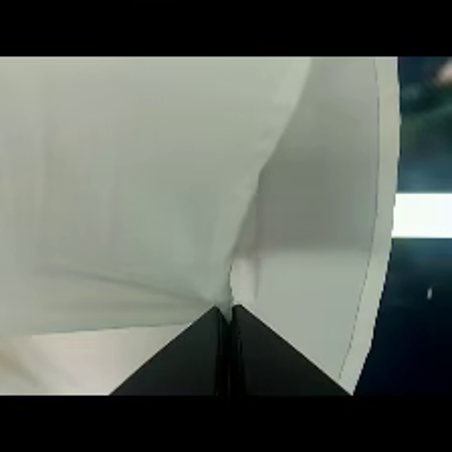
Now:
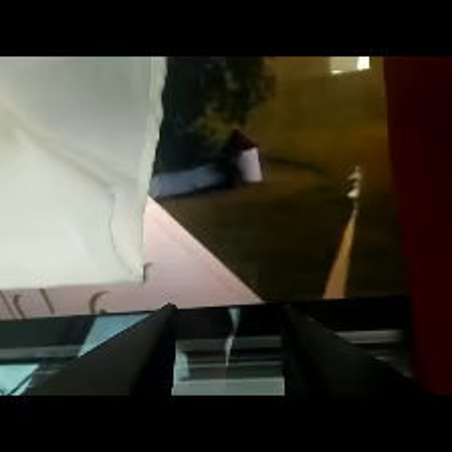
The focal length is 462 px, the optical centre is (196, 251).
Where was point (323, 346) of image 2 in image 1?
on the gripper
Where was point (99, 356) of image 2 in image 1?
on the gripper
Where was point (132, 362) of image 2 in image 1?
on the gripper
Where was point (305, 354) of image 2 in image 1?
on the gripper
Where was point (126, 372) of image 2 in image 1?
on the gripper
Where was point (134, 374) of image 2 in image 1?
on the gripper
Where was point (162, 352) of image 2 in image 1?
on the gripper
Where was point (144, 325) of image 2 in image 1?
on the gripper
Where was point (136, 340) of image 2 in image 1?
on the gripper
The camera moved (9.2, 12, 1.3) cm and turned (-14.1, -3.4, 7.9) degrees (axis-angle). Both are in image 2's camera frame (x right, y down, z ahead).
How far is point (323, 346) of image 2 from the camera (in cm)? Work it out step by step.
Same point in image 1: it moves with the camera, so can't triangulate
Depth by eye ≈ 12.9 cm
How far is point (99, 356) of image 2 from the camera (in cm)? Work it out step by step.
Same point in image 1: it moves with the camera, so can't triangulate
Depth by eye ≈ 12.2 cm
